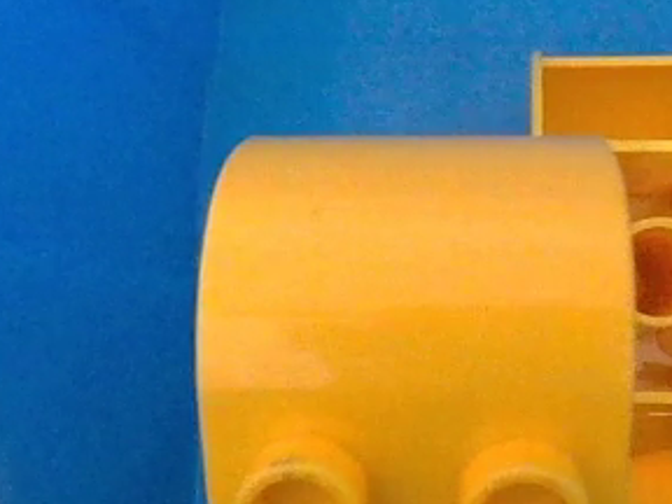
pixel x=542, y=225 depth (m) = 0.069
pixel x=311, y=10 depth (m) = 0.163
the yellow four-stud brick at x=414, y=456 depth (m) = 0.068
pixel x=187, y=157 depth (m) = 0.162
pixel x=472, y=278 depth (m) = 0.068
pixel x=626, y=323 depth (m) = 0.066
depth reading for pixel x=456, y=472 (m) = 0.068
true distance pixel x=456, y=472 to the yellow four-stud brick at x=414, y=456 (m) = 0.003
